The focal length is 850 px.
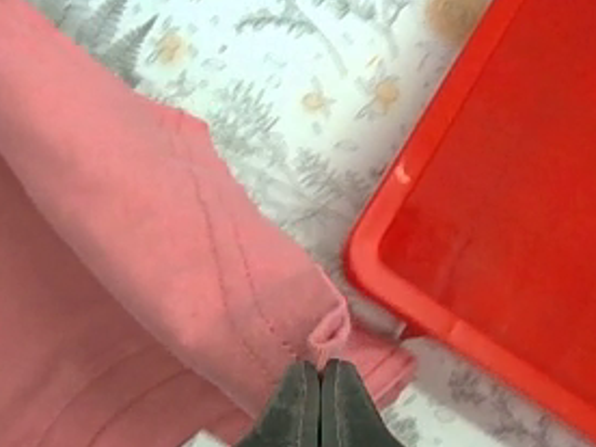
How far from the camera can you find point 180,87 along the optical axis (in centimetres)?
43.7

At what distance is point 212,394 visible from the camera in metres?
0.41

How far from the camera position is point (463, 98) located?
38.7 centimetres

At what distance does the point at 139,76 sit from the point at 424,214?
0.16 m

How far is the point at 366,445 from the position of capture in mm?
100

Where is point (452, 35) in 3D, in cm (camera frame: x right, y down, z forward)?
(8.7, -10.5, 47.8)

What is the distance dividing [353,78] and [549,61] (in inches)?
4.68

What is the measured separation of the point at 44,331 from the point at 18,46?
177mm

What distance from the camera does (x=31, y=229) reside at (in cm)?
40.6

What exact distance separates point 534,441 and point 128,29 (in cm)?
30.1

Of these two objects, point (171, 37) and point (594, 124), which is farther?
point (594, 124)

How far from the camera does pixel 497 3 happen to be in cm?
39.9

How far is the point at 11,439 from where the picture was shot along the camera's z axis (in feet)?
1.27

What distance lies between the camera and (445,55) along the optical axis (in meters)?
0.47

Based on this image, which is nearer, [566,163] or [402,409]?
[402,409]

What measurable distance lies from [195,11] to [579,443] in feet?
1.01

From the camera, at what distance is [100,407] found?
398 mm

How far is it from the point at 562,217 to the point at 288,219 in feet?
0.51

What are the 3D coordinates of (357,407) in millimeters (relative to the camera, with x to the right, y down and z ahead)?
(8, 25, 116)

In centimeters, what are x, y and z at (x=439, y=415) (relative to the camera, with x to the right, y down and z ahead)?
(7.4, 10.0, 43.5)

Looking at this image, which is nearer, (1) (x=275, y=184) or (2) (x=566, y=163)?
(1) (x=275, y=184)
